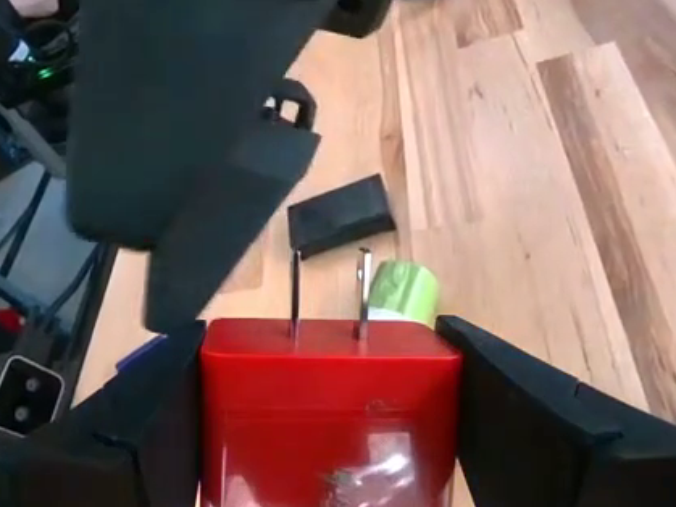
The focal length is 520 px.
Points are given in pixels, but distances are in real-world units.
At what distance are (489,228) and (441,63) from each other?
15.0 centimetres

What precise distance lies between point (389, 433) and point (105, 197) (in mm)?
59

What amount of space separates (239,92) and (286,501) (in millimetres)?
66

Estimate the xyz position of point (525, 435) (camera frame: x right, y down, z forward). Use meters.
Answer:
(0.026, 0.025, 0.076)

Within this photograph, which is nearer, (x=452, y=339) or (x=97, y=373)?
(x=452, y=339)

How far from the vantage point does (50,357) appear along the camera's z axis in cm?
32.9

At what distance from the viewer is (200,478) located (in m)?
0.087

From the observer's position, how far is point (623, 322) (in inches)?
9.51

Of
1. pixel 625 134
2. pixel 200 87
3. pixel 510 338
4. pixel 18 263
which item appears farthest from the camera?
pixel 18 263

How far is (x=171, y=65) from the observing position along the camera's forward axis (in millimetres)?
69

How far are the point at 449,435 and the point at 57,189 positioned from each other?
95.28 inches

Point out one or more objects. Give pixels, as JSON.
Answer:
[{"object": "prongs", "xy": [363, 294]}]

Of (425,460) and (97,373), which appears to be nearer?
(425,460)

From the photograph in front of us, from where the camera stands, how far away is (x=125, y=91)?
68mm

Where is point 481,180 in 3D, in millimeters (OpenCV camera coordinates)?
(82, -42, 311)

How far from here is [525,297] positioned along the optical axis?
10.35 inches

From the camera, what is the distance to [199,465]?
0.089 metres

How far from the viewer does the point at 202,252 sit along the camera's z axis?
0.448 ft
